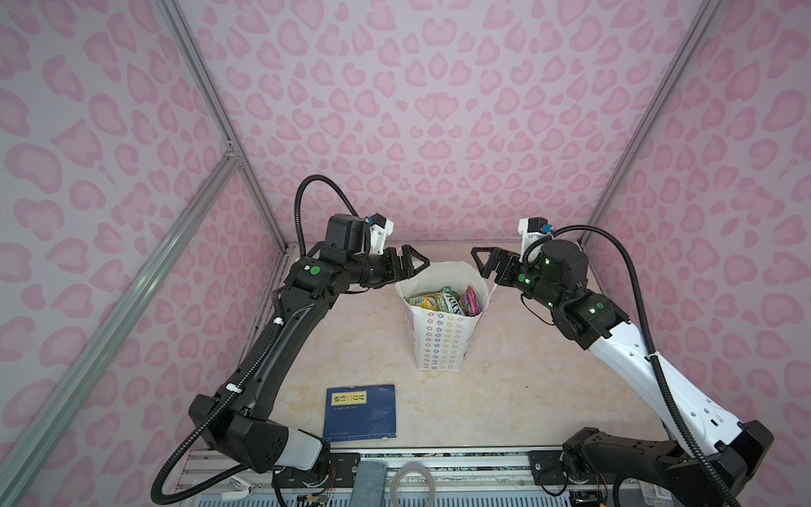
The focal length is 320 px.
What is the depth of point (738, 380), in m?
0.694
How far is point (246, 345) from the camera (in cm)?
100.5
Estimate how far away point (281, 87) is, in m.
0.840
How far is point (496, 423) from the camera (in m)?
0.820
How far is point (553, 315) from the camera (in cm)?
53.5
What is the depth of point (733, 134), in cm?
69.4
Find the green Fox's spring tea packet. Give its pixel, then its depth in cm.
(448, 300), 84.2 cm
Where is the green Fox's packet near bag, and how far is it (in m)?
(440, 300), 0.843 m
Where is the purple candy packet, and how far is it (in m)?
(469, 305), 0.795 m
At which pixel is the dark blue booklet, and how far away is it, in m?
(369, 410), 0.827 m
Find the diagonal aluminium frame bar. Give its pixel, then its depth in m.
(175, 233), 0.702 m
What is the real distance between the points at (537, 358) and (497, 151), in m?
0.644
